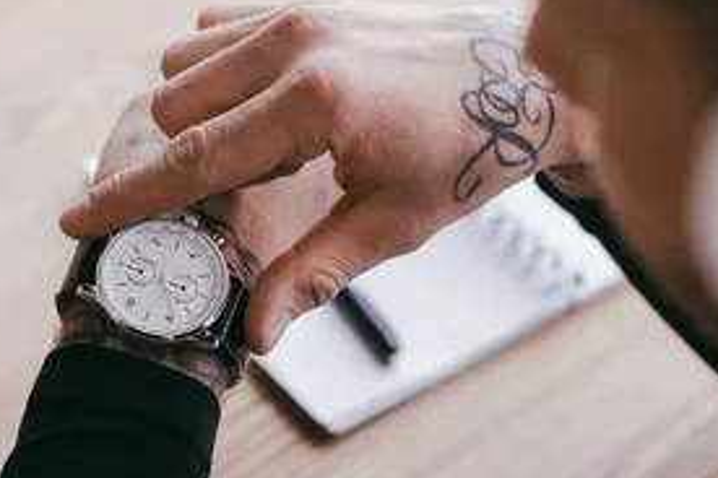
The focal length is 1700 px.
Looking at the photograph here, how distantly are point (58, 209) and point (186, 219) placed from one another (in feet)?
0.52

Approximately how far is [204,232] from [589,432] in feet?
0.76

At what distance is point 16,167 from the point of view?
961mm

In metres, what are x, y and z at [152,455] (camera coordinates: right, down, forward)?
(-0.09, 0.10, 0.74)

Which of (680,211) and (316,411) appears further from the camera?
(316,411)

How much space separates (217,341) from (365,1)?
0.69ft

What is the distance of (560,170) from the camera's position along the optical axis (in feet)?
3.01

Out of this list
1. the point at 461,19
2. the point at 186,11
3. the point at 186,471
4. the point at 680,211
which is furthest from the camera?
the point at 186,11

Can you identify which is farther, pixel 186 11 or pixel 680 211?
pixel 186 11

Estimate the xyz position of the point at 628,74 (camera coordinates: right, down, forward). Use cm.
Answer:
(8, -5, 52)

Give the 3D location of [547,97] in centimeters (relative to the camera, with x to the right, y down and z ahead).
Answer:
(10, -7, 88)

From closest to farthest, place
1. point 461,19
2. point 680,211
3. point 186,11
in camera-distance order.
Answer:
point 680,211
point 461,19
point 186,11

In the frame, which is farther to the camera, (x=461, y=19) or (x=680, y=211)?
(x=461, y=19)

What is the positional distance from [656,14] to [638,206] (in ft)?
0.26

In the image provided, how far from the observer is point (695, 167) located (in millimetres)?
492

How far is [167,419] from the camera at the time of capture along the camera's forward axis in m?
0.75

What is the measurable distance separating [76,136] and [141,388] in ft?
0.89

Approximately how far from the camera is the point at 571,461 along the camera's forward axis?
2.85ft

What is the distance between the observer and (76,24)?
1.06 meters

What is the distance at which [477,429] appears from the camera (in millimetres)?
873

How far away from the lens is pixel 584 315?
94cm

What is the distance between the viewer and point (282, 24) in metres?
0.83
